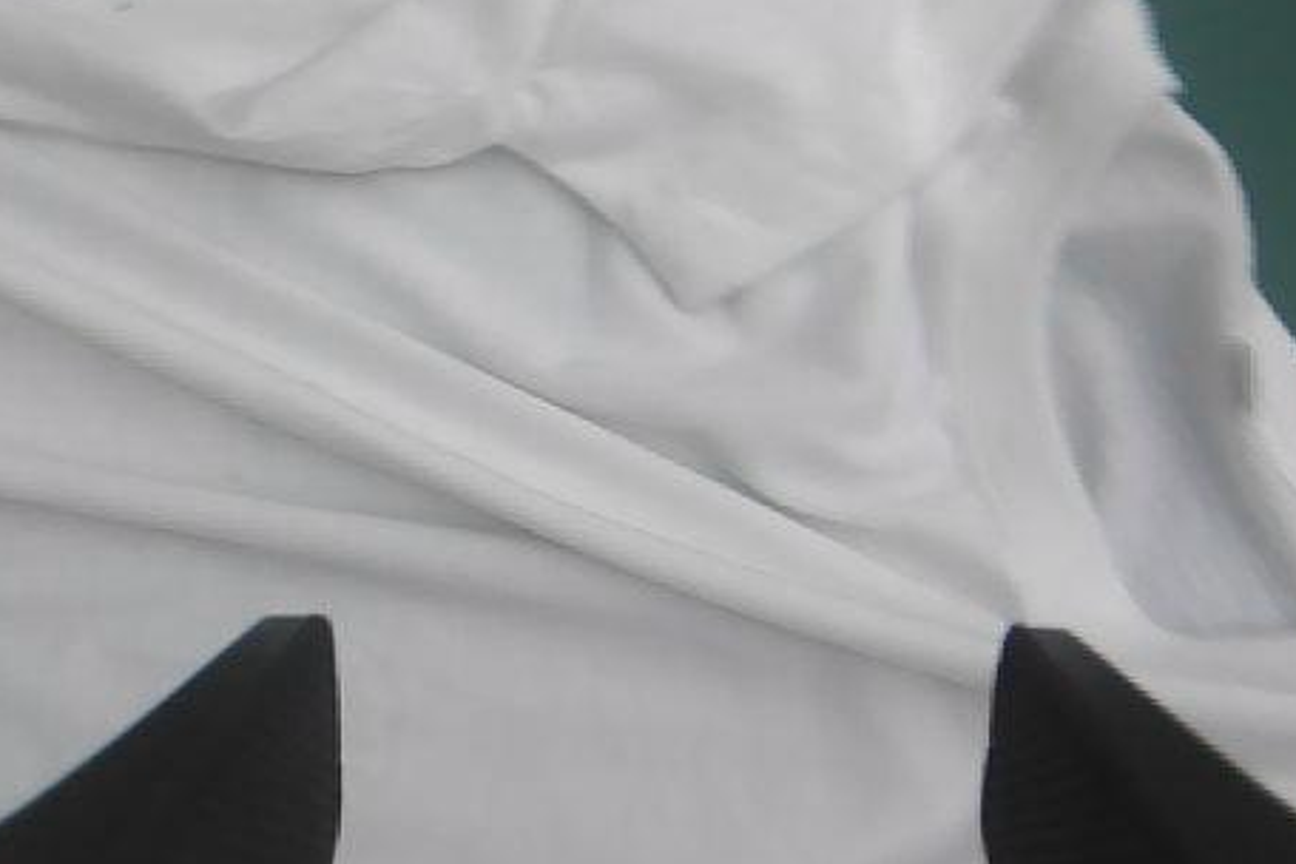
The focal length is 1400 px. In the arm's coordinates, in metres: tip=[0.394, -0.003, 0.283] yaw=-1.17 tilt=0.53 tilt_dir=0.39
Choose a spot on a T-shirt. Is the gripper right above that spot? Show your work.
T-shirt: pixel (453, 447)
Going straight down, the gripper lands at: (643, 638)
Offset right in the image ≈ -0.046 m
Offset up in the image ≈ 0.043 m
Image right, in the arm's axes = (cos(yaw), sin(yaw)) = (cos(-1.17), sin(-1.17)) = (0.390, -0.921)
Image up, in the arm's axes = (-sin(yaw), cos(yaw)) = (0.921, 0.390)
Move = offset right * image right + offset up * image up = -0.046 * (0.390, -0.921) + 0.043 * (0.921, 0.390) = (0.022, 0.059) m
New position = tip + move = (0.394, -0.003) + (0.022, 0.059) = (0.416, 0.056) m
Distance to move = sqrt(0.022^2 + 0.059^2) = 0.063 m
Lined up (within 0.02 m)? 0.063 >= 0.02, so no
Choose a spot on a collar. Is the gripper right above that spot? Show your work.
Collar: pixel (1220, 422)
Going straight down, the gripper lands at: (643, 638)
Offset right in the image ≈ 0.135 m
Offset up in the image ≈ 0.052 m
Image right, in the arm's axes = (cos(yaw), sin(yaw)) = (cos(-1.17), sin(-1.17)) = (0.390, -0.921)
Image up, in the arm's axes = (-sin(yaw), cos(yaw)) = (0.921, 0.390)
Move = offset right * image right + offset up * image up = 0.135 * (0.390, -0.921) + 0.052 * (0.921, 0.390) = (0.101, -0.104) m
New position = tip + move = (0.394, -0.003) + (0.101, -0.104) = (0.495, -0.107) m
Distance to move = sqrt(0.101^2 + (-0.104)^2) = 0.145 m
Lined up (within 0.02 m)? 0.145 >= 0.02, so no
